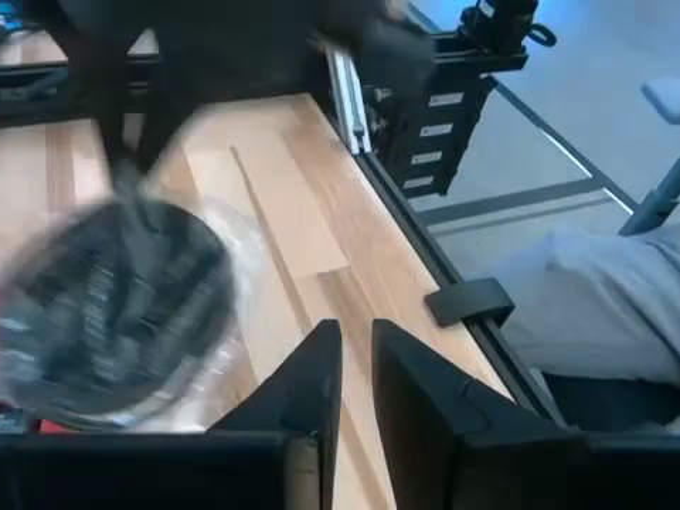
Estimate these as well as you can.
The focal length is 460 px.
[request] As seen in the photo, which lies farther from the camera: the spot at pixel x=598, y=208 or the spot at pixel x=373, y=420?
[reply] the spot at pixel x=598, y=208
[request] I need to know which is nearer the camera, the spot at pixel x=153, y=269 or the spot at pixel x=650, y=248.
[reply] the spot at pixel x=153, y=269
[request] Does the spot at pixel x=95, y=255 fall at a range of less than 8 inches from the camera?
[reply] yes
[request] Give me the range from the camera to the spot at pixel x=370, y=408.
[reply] 10.4 inches
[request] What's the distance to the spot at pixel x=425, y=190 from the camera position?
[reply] 25.9 inches
